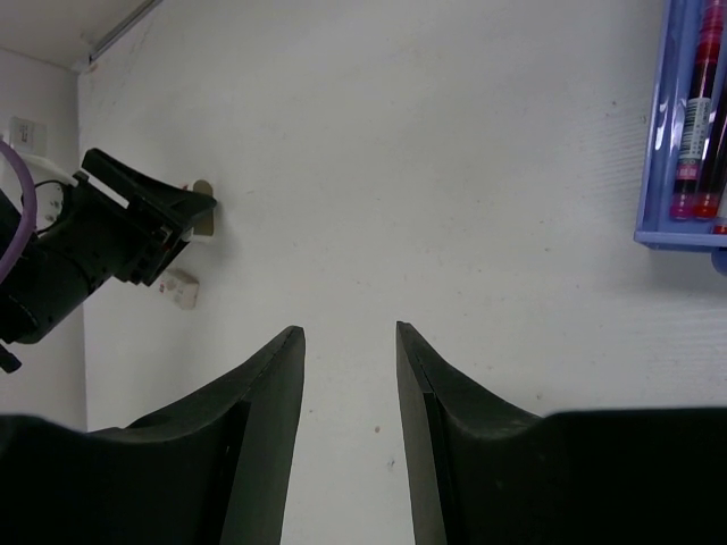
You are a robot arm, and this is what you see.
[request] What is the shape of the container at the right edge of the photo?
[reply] The visible part of the container appears rectangular, with straight sides.
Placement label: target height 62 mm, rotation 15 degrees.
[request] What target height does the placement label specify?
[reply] 62 mm
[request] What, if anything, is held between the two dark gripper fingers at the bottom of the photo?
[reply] Nothing; the gripper is empty.
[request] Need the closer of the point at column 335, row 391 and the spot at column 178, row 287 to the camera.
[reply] point at column 335, row 391
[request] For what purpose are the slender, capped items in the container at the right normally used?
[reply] They appear to be markers or pens, which are normally used for writing or drawing.
